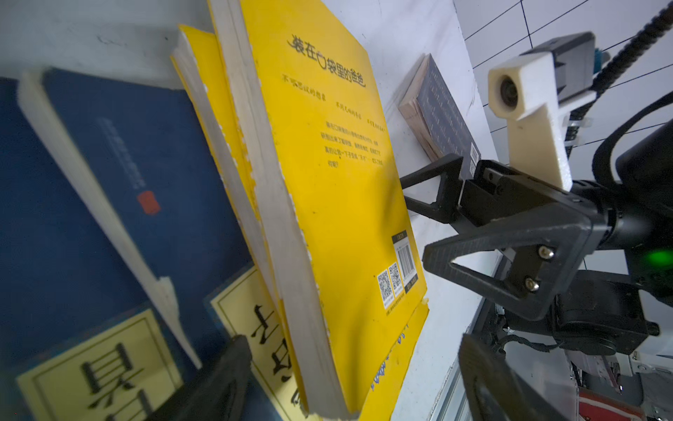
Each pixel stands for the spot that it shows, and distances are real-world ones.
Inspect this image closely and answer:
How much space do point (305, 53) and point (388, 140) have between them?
0.093 m

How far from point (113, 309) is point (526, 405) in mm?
120

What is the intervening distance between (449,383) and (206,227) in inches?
11.89

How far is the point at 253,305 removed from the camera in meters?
0.102

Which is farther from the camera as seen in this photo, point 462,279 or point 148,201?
point 462,279

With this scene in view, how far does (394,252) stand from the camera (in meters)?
0.160

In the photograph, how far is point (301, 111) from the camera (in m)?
0.110

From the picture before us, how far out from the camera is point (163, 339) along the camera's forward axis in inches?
3.16

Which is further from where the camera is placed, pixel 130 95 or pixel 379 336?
pixel 379 336

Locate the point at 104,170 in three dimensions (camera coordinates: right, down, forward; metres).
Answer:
(-0.074, -0.012, 0.072)

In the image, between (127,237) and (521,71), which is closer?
(127,237)

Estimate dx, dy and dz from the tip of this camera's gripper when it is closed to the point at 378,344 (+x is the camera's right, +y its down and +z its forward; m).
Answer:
(0.015, 0.013, 0.026)

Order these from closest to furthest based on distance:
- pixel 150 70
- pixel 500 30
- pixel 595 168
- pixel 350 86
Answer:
pixel 150 70 → pixel 350 86 → pixel 595 168 → pixel 500 30

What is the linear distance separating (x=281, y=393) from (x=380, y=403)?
6.5cm

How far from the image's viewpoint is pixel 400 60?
0.964ft

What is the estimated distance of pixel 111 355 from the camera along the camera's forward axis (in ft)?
0.234

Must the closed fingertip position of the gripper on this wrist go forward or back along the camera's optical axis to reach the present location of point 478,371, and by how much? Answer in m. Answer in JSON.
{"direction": "back", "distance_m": 0.017}

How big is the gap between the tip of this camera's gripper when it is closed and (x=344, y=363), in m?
0.009

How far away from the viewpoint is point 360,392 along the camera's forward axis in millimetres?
102

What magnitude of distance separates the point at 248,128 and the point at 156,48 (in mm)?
82

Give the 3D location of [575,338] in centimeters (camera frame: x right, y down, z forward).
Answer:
(27.7, 14.5, 28.8)

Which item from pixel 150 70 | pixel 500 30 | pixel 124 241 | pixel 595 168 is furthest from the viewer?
pixel 500 30

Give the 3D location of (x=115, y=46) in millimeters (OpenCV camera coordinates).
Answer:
(-113, -74, 114)

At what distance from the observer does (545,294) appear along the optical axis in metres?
0.138

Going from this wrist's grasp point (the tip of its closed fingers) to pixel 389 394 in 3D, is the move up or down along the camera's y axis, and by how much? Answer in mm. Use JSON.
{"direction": "down", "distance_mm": 56}

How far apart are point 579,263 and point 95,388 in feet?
0.687

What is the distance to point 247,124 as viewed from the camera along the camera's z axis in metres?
0.098
